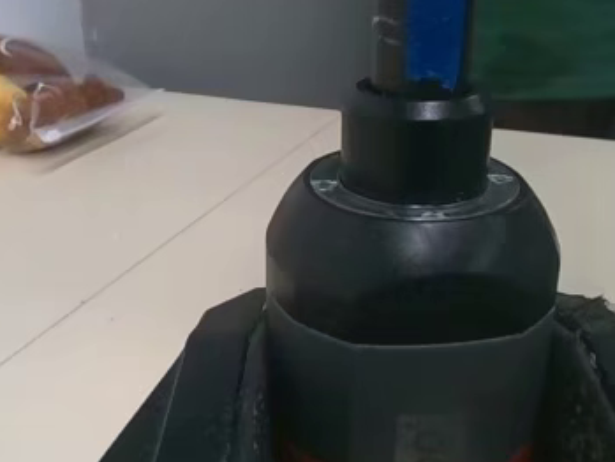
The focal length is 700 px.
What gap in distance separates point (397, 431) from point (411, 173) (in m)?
0.027

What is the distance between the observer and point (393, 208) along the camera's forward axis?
72mm

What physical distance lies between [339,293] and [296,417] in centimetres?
1.7

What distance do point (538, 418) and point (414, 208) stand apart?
3.0cm

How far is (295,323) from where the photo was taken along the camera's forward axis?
7.5cm

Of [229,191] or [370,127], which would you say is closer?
[370,127]

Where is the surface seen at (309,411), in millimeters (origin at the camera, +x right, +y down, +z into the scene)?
(0, 20, 77)

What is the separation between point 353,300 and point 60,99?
55.3cm

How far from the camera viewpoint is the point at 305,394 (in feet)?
0.250

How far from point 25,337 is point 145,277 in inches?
2.80

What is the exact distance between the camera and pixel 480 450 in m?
0.074

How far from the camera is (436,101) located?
2.76 inches

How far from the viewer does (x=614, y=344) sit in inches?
2.92

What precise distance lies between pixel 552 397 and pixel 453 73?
3.9 centimetres

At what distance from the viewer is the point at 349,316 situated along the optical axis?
0.071 m

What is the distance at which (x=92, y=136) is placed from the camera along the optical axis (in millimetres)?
556

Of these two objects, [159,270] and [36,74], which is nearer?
[159,270]

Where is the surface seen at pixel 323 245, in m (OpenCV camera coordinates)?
(0.002, 0.002, 0.072)

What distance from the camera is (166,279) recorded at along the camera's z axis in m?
0.370

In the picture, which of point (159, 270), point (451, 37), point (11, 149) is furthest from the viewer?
point (11, 149)

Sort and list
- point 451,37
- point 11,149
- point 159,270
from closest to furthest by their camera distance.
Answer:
point 451,37, point 159,270, point 11,149

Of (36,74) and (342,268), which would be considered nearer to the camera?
(342,268)

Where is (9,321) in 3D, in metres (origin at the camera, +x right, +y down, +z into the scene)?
(-0.140, 0.043, 0.333)
